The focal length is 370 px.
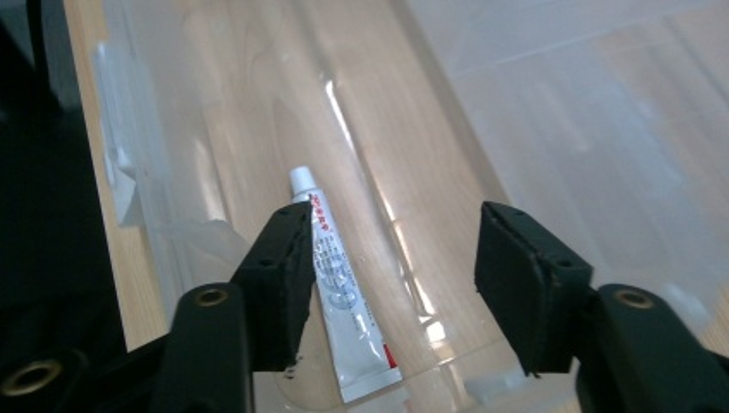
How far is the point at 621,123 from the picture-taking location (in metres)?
0.265

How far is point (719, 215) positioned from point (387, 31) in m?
0.261

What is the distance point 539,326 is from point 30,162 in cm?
31.7

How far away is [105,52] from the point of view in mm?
153

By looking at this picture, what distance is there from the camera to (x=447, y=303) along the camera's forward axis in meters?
0.223

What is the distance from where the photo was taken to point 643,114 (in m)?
0.268

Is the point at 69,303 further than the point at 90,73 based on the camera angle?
No

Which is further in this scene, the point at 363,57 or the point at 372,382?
the point at 363,57

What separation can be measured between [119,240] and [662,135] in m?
0.372

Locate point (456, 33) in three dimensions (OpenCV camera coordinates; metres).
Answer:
(0.072, -0.133, 0.285)

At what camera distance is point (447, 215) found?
24.0cm

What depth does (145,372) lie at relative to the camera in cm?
6.3

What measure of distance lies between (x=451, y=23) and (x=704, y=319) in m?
0.260

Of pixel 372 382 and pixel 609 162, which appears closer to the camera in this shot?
pixel 372 382

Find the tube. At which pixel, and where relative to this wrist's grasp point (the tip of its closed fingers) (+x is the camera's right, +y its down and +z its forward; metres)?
(344,293), offset (-0.020, 0.042, 0.105)

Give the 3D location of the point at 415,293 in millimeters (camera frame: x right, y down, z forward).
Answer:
(31, 52, 225)

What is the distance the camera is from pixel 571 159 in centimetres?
25.5

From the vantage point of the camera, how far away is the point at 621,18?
0.296 meters
